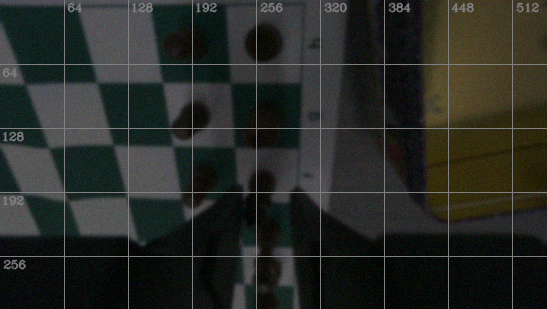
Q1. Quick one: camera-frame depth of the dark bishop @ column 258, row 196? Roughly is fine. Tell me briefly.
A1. Roughly 6 inches from the viewpoint.

